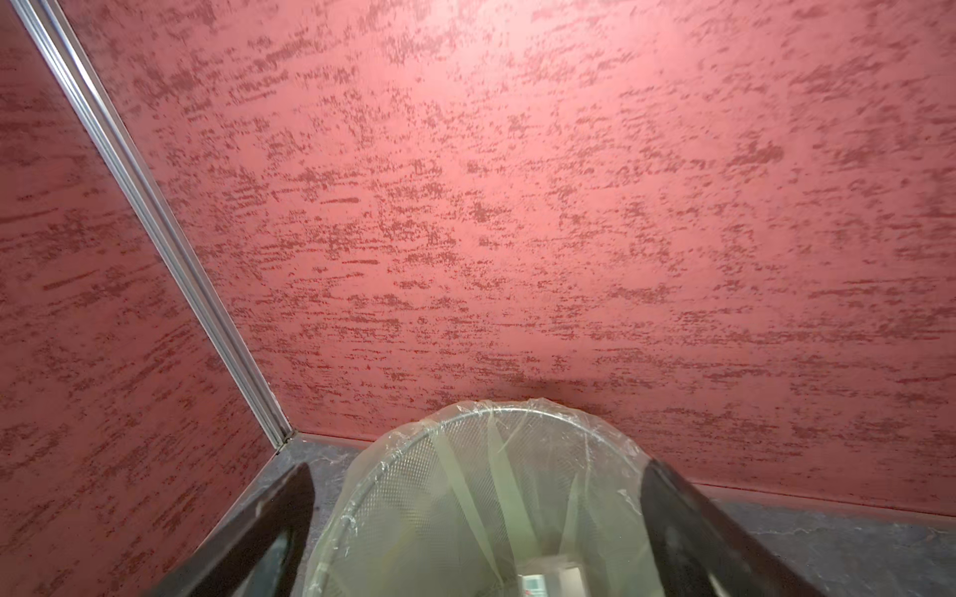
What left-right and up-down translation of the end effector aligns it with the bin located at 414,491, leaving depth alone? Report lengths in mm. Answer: That's 55 mm to the left and 229 mm down.
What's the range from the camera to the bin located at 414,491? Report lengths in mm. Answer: Maybe 332 mm.
